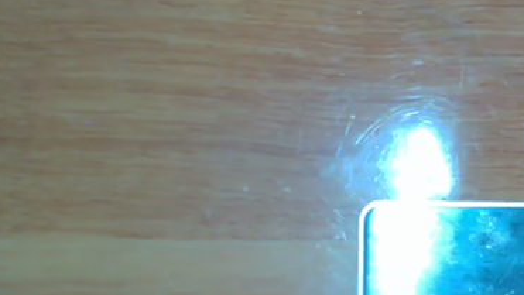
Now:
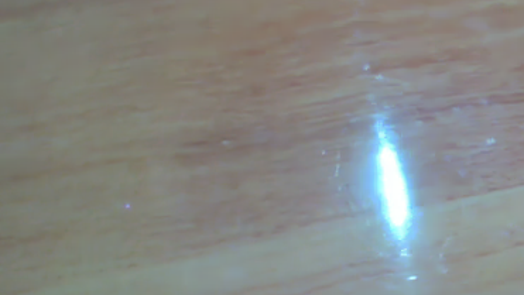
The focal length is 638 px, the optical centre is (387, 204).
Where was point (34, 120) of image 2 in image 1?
out of view
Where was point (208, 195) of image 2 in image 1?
[5, 184]
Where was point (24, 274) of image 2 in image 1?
out of view
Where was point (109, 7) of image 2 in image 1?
out of view
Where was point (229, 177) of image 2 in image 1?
[35, 167]
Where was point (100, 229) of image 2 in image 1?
out of view
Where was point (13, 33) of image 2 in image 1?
out of view
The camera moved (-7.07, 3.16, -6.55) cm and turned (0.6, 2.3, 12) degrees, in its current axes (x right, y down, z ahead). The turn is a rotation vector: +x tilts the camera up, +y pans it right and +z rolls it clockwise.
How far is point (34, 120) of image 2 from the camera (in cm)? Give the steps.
Same point in image 1: out of view, so can't triangulate
Depth ≈ 31.5 cm
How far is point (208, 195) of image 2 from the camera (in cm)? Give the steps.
Same point in image 1: (5, 184)
Lens distortion: small
Corrected for the turn = (5, 184) rotated by (-0.6, -2.3, -12) degrees = (-26, 275)
Parallax in x = -26 - 208 = -234 px
Pixels from centre = -26 - 387 = -413 px
Depth = (focal length × move right - pixels from centre × move ahead) / parallax = (638 × (-7.07) - (-413) × (-6.55)) / (-234) = (-4510.66 - 2705.15) / (-234) = -7215.81 / (-234) = 30.8 cm
